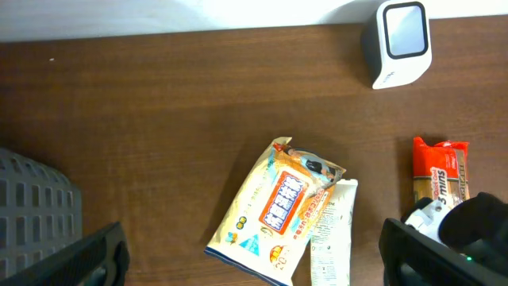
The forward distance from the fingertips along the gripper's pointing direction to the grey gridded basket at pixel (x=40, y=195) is 0.170 metres.
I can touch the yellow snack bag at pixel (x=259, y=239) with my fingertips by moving 0.007 metres right, 0.214 metres down and 0.201 metres forward.
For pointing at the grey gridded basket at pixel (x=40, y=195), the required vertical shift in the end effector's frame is down.
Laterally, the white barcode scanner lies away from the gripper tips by 0.225 metres right.
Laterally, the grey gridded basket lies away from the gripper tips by 0.251 metres left.
